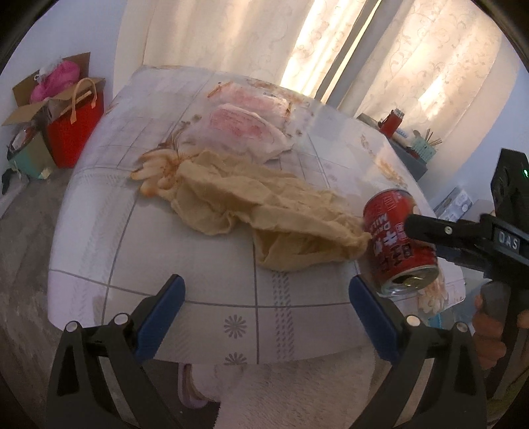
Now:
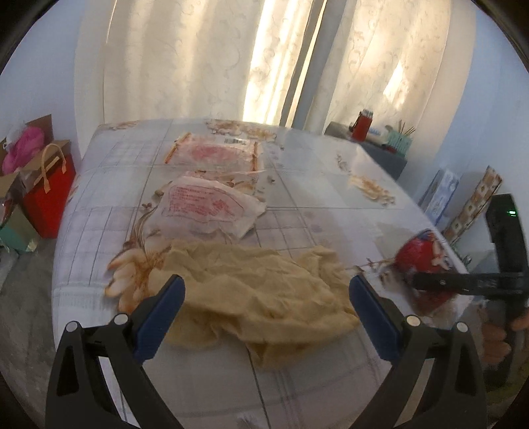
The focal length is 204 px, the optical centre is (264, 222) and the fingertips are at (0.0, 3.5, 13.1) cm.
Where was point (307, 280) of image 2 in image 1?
[321, 199]
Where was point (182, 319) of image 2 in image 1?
[199, 205]
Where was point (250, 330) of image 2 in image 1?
[264, 218]
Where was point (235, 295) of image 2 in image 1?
[256, 190]
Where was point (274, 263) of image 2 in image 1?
[293, 181]
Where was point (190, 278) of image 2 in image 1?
[217, 174]
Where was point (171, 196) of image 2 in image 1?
[213, 115]
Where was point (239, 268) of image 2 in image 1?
[262, 178]
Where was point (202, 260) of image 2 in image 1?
[229, 167]
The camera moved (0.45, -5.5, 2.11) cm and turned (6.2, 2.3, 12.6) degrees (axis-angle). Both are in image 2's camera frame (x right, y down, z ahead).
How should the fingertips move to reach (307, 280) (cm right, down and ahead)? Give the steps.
Match in image 1: (321, 199)
Lens distortion: small
With the camera's turn undone = (321, 199) rotated by (-6.2, -2.3, -12.6) degrees = (308, 210)
Parallax in y = 210 - 280 = -70 px
Pixels from centre = 210 - 222 = -12 px
Depth = (focal length * move down - pixels from centre * move ahead) / parallax = (204 * (-5.5) - (-12) * 2.11) / (-70) = (-1122 - (-25.32)) / (-70) = -1096.68 / (-70) = 15.7 cm
Right of the camera: about 3.5 cm
Down from the camera: about 4.7 cm
Offset = (right, down, depth) - fingertips = (3.5, 4.7, 15.7) - (0.0, 3.5, 13.1) = (3.5, 1.2, 2.6) cm
Between the fingers? no
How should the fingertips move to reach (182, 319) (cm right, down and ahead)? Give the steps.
Match in image 1: (199, 205)
Lens distortion: too large to triangulate
Depth by eye: about 12.2 cm
Right of the camera: about -5.8 cm
Down from the camera: about 6.8 cm
Offset = (right, down, depth) - fingertips = (-5.8, 6.8, 12.2) - (0.0, 3.5, 13.1) = (-5.8, 3.3, -0.9) cm
Between the fingers? no
